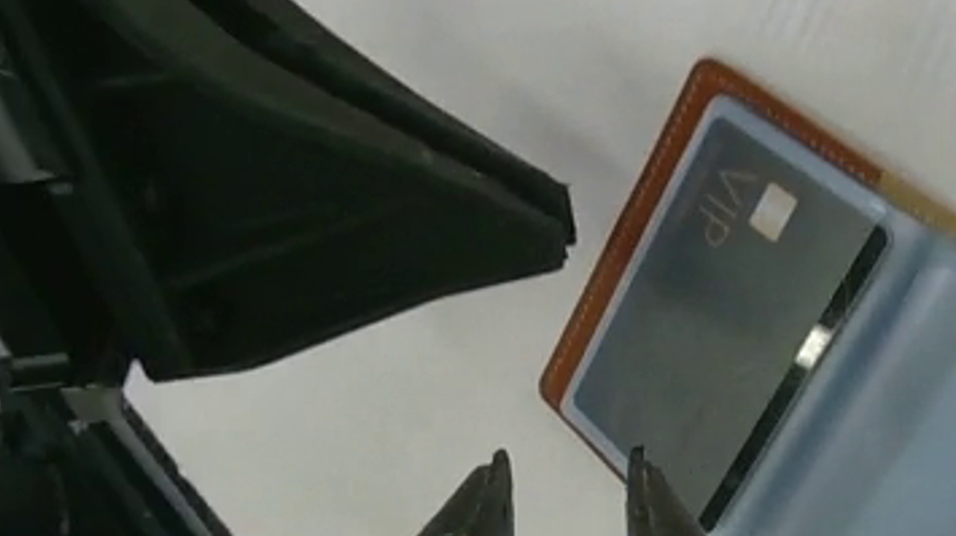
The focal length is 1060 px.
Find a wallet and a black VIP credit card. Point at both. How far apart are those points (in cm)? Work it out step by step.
Wallet: at (890, 418), depth ≈ 22.0 cm
Black VIP credit card: at (763, 249), depth ≈ 23.9 cm
Offset in the image plane ≈ 4.4 cm
Depth offset = 23.9 - 22.0 = 1.9 cm
Total distance = √(offset in the image plane² + depth offset²) = √(4.4² + 1.9²) = 4.8 cm
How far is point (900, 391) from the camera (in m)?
0.218
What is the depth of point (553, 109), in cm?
29.3
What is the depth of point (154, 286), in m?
0.194
